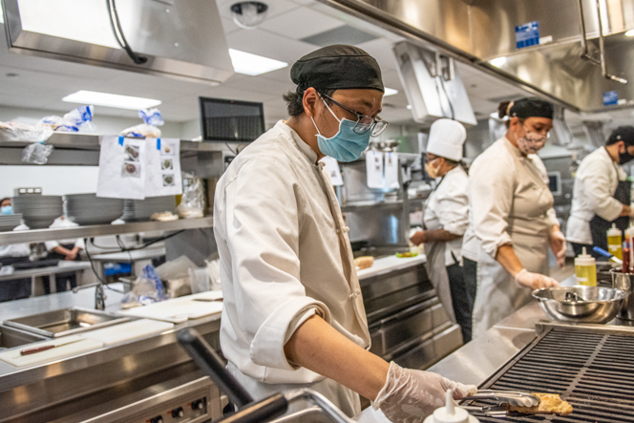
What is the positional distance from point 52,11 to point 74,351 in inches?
49.2

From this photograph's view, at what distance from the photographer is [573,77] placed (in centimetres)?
459

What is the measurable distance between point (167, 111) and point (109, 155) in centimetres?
633

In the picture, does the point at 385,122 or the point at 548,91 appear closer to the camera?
the point at 385,122

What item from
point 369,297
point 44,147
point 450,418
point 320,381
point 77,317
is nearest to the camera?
point 450,418

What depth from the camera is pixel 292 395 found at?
0.71m

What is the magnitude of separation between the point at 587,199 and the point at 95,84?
19.1 feet

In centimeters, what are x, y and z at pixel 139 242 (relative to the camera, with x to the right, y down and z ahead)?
(-294, 50, 816)

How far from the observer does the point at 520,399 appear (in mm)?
926

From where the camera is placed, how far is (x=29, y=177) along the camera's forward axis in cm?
817

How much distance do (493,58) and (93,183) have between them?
801 cm

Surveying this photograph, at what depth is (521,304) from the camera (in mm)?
2640

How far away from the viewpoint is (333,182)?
3.80 meters

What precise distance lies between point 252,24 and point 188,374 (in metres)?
2.98

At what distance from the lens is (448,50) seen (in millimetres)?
2640

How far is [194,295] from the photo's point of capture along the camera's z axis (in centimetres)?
281

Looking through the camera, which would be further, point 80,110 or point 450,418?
point 80,110

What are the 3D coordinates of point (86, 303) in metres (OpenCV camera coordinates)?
(-1.38, 0.55, 2.97)

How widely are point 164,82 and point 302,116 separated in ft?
18.3

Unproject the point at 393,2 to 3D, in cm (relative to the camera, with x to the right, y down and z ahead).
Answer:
(34, -91, 211)

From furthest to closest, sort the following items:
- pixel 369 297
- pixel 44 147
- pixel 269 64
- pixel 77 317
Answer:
pixel 269 64 → pixel 369 297 → pixel 77 317 → pixel 44 147

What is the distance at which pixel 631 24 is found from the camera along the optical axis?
2262mm

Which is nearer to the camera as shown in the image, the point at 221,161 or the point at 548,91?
the point at 221,161
